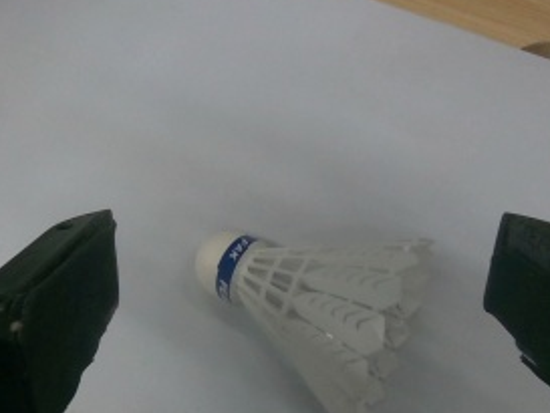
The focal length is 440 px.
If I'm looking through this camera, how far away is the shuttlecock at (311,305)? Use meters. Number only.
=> 0.130
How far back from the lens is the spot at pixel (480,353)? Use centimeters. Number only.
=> 16.4
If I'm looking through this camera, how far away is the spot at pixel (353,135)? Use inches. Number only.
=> 8.1
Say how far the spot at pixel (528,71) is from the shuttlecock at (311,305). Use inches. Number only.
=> 6.9
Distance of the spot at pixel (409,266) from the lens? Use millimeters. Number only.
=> 124
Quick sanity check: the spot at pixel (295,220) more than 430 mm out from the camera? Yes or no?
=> no
